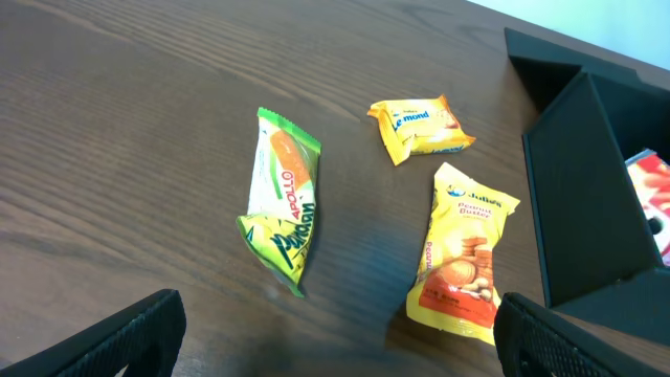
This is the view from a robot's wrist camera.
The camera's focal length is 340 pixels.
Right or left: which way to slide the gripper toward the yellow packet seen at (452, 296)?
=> right
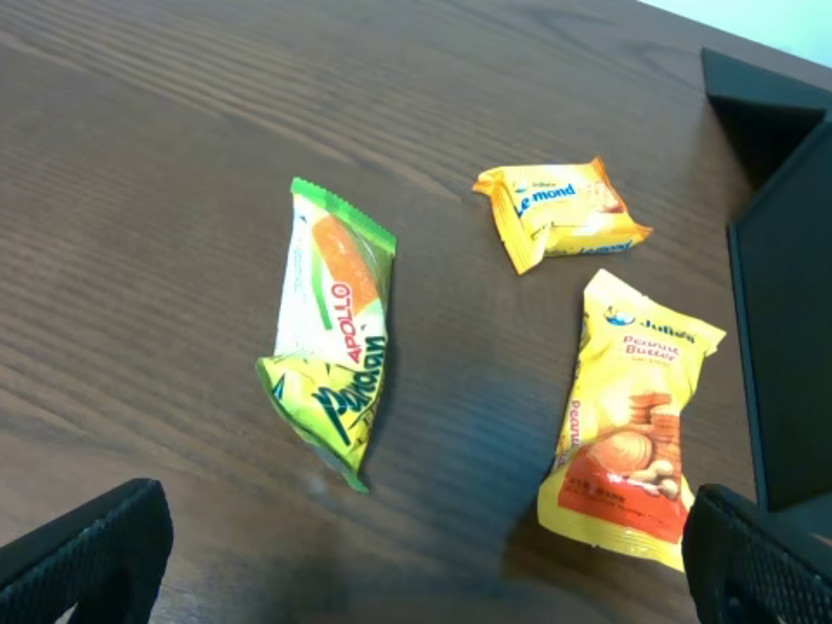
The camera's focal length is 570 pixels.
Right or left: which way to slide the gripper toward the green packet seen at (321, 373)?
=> left
